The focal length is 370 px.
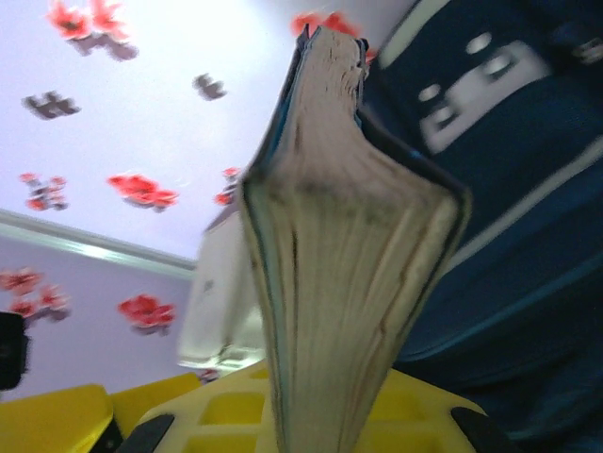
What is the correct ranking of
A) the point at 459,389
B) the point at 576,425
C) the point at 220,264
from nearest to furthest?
the point at 576,425
the point at 459,389
the point at 220,264

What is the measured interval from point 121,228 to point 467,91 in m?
0.690

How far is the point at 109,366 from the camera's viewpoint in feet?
2.282

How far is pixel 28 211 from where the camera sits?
27.51 inches

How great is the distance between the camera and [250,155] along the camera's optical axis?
0.608 meters

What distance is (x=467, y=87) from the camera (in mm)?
337

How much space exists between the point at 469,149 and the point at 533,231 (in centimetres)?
10.1

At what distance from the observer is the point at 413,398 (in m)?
0.068

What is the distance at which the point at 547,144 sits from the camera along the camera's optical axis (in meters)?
0.251

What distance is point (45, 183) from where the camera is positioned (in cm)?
64.1

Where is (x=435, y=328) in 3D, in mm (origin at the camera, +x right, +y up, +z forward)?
(102, -79, 284)

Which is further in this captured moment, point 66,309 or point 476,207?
point 66,309

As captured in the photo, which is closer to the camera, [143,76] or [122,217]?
[143,76]

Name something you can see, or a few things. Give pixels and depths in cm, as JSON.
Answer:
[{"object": "book", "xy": [330, 245], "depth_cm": 5.1}]

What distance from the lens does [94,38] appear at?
444 millimetres

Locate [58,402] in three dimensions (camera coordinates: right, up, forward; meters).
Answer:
(-0.089, -0.063, 0.131)

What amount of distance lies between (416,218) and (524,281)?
9.05 inches

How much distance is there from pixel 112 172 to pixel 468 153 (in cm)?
56.8
